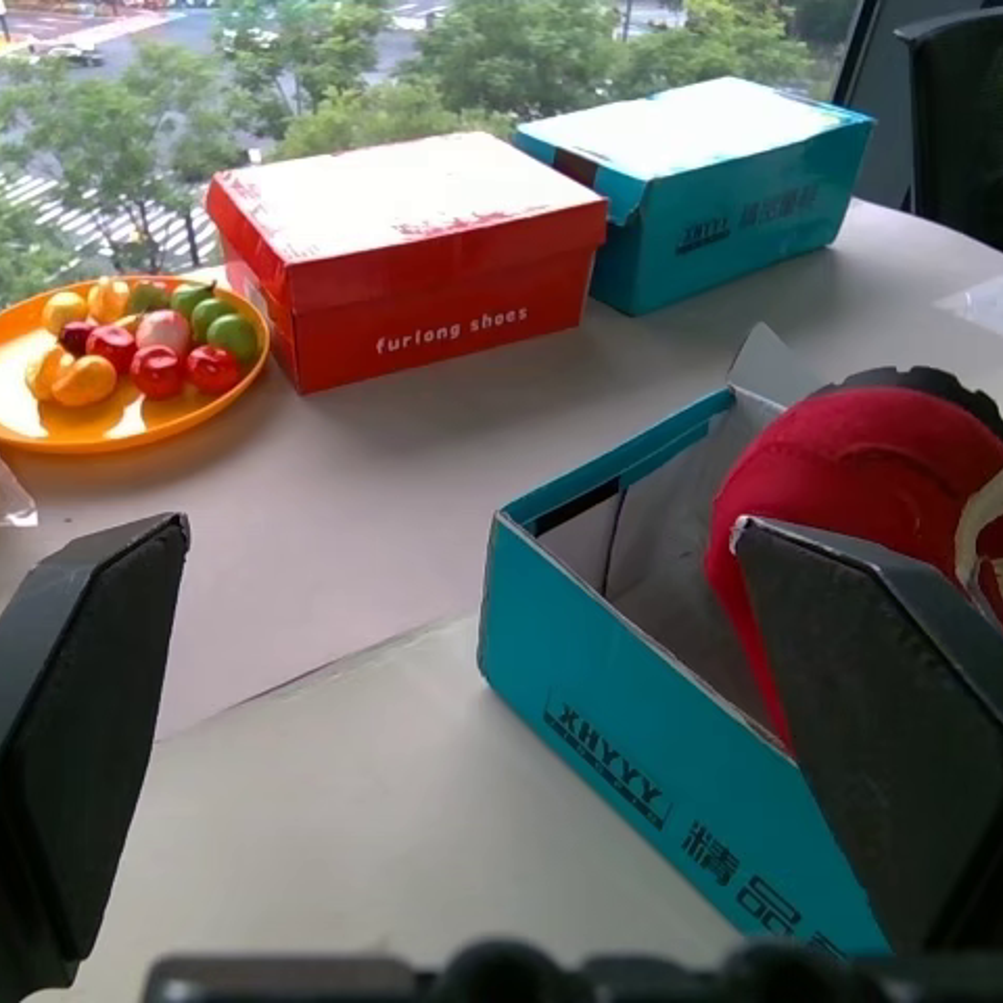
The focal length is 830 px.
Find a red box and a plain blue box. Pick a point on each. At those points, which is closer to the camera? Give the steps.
Red box: at (416, 251), depth ≈ 46.4 cm
Plain blue box: at (709, 170), depth ≈ 52.5 cm
Comparison: 46.4 < 52.5
Closer: red box
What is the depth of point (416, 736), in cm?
31.9
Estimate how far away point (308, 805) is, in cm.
29.7
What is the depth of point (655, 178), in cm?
50.8
